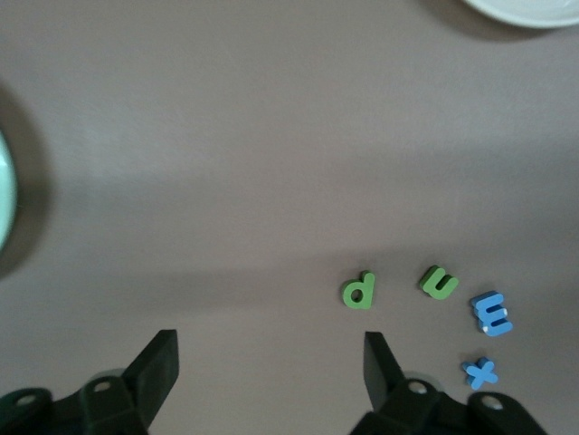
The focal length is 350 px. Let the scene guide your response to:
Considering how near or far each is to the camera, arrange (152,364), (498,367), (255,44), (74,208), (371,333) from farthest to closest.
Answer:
1. (498,367)
2. (74,208)
3. (255,44)
4. (371,333)
5. (152,364)

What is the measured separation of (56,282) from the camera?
300mm

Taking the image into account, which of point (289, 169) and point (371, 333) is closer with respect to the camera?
point (371, 333)

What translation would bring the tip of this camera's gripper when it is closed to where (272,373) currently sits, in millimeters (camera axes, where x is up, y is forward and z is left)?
(-75, 151, 7)

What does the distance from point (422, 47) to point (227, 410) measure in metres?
0.35

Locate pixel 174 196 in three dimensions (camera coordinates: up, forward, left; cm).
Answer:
(2.1, 28.6, 9.7)

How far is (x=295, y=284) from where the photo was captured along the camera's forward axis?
301 mm

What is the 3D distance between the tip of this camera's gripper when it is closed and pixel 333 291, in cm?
14.5

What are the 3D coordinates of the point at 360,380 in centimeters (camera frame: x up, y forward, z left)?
(-14.4, 31.7, -6.2)

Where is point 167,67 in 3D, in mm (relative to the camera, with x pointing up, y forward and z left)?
(118, 268, 96)

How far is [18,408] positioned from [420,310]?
11.08 inches

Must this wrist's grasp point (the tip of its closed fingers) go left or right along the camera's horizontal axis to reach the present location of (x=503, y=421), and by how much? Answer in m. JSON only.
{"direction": "right", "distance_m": 0.066}

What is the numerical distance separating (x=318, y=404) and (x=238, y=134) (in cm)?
25.0

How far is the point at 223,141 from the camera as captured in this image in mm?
279

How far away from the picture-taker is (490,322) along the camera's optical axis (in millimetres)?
298

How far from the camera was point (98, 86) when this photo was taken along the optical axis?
0.27 m

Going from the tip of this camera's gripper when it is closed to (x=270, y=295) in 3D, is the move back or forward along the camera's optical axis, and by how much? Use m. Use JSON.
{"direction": "forward", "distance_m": 0.138}

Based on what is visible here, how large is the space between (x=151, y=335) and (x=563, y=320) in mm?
363

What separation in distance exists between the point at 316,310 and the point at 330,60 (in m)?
0.20

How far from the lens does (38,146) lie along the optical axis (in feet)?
0.91

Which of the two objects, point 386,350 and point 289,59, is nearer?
point 386,350

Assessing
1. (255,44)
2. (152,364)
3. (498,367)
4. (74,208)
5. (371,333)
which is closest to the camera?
(152,364)

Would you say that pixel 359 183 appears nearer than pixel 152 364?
No

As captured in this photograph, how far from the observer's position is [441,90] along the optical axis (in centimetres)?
27.1

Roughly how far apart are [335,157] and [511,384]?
10.34 inches

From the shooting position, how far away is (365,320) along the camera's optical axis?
30.7cm

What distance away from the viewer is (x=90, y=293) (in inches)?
11.87
